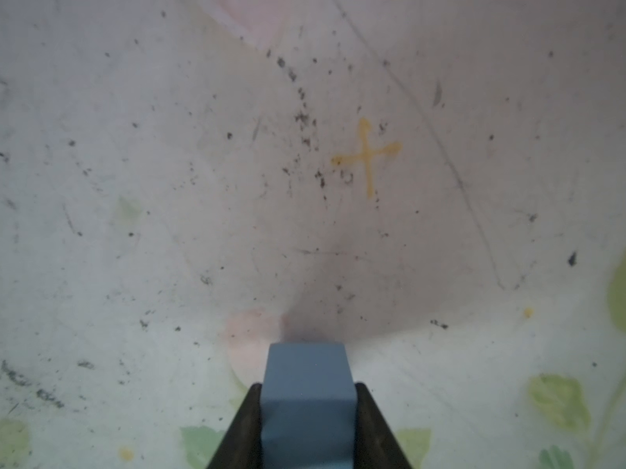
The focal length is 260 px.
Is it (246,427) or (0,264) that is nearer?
(246,427)

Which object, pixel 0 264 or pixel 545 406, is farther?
pixel 545 406

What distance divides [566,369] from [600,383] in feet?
0.064

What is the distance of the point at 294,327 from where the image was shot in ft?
0.374

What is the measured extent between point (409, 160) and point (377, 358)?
8.1cm

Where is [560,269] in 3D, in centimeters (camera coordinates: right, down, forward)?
(10.4, 1.4, 11.2)

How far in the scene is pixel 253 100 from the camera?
0.097m

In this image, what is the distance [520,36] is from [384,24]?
47mm

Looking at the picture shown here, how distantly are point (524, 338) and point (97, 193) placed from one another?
0.620 ft

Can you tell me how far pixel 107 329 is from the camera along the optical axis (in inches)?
4.40

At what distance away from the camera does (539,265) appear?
0.112 m

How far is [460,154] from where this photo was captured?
10.3cm

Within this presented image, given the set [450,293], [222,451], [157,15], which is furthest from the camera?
[450,293]

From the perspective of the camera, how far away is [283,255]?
108 mm

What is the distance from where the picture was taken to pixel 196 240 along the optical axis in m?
0.106

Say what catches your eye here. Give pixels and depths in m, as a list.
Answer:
- blue cube [308,390]: 0.082 m

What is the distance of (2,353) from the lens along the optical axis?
112 mm

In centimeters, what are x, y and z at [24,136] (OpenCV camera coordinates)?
(-10.7, -3.4, 9.7)
